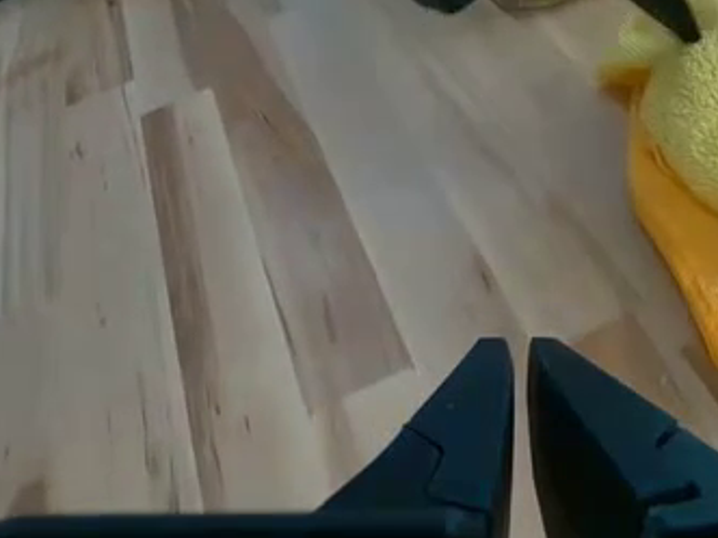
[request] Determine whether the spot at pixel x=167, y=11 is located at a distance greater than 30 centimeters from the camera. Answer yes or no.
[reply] yes
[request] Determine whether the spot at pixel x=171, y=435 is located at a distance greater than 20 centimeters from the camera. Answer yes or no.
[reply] yes
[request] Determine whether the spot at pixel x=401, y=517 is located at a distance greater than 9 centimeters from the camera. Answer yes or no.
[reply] no
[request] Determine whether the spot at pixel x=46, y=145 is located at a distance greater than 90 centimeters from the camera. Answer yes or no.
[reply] no
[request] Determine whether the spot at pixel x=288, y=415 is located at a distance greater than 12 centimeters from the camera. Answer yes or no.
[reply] yes
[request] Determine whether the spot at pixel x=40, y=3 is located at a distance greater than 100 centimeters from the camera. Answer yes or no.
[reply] no
